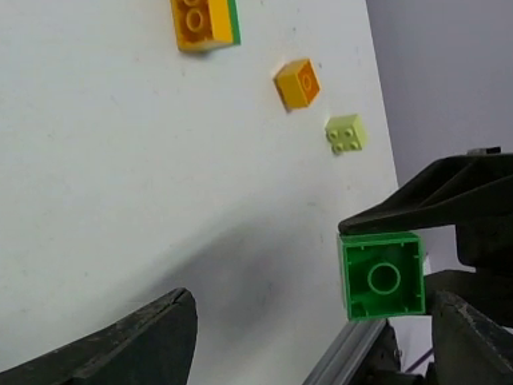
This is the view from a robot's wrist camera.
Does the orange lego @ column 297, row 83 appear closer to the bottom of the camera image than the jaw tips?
No
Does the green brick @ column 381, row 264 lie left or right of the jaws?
Right
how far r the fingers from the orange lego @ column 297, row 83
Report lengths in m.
0.333 m
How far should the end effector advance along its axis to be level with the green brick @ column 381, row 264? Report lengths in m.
0.043 m
